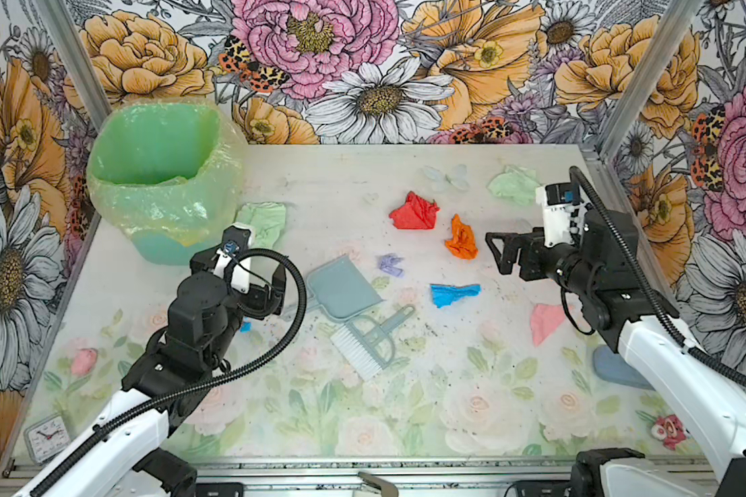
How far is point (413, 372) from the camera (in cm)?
88.9
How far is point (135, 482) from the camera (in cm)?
62.7
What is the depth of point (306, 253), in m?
1.04
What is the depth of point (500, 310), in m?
0.98
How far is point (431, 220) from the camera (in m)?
1.08
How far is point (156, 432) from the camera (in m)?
0.54
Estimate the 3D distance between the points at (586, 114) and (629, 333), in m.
0.77
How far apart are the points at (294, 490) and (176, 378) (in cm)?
33.5
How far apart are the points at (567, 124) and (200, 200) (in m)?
0.90
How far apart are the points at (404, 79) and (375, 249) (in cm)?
37.7
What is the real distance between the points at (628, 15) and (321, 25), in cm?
61.1
